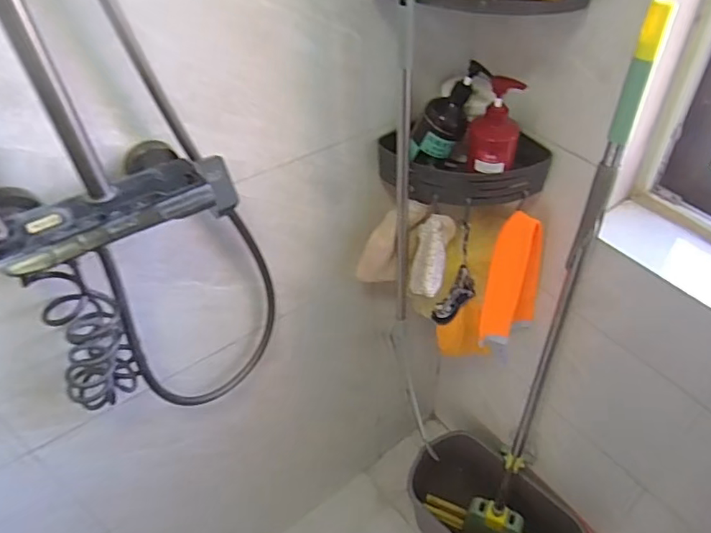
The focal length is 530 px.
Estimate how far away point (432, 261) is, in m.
0.879
